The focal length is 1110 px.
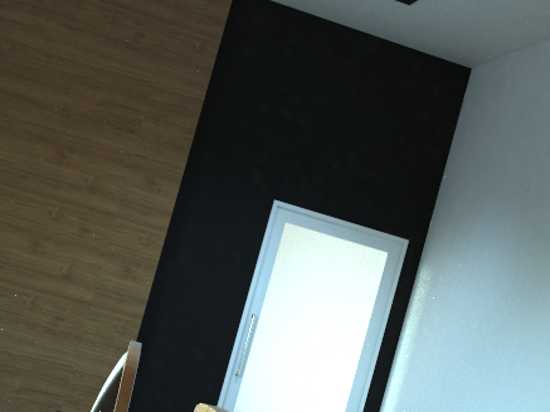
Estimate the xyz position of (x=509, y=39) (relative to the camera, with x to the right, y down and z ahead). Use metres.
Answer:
(1.75, -1.24, 8.47)

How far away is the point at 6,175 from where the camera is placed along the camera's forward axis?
8519 mm

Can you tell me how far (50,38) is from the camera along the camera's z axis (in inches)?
340

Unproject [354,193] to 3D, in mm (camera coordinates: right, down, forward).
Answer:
(655, -101, 9257)

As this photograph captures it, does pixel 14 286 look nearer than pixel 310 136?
Yes

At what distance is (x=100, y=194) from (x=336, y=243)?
1995 mm

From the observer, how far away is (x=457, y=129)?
944 cm

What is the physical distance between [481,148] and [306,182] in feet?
4.69

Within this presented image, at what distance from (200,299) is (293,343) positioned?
86 cm

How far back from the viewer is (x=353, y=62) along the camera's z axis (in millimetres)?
9294

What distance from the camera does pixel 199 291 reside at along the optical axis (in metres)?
8.93

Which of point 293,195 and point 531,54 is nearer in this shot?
point 531,54

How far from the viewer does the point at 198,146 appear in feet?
29.4

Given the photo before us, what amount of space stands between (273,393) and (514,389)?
99.9 inches

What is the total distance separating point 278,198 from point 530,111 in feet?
7.07

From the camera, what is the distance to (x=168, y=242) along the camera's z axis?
29.1 ft

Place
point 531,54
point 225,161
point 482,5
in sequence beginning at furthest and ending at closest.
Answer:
point 225,161 > point 531,54 > point 482,5

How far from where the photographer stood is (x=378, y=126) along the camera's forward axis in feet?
30.6

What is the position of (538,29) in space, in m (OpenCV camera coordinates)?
(1.87, -1.25, 8.05)

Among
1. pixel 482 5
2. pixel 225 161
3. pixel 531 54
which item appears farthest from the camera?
pixel 225 161

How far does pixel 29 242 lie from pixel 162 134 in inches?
52.8

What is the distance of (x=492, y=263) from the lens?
313 inches
